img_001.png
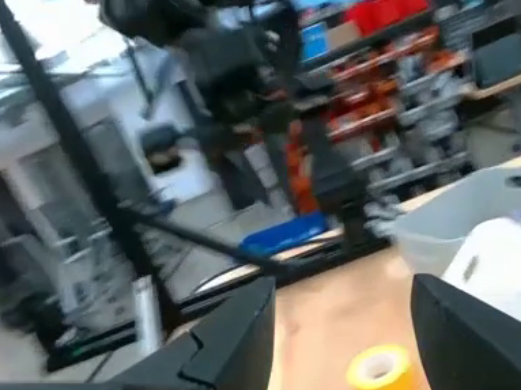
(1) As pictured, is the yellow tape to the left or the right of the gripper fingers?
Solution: right
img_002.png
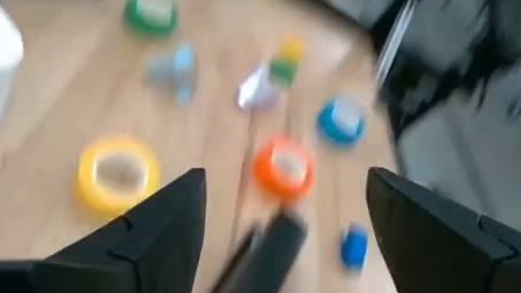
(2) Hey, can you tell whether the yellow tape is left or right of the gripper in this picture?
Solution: left
